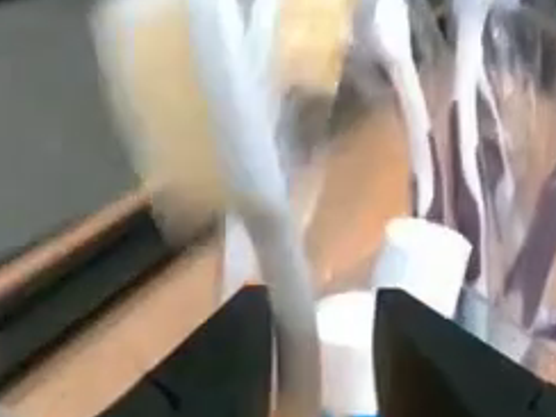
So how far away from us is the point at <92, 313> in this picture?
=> About 9.8 inches.
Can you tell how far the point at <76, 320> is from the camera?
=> About 9.4 inches.
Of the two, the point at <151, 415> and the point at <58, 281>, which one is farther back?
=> The point at <58, 281>.
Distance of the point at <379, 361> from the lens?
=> About 3.9 inches.
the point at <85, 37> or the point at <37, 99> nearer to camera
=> The point at <37, 99>.
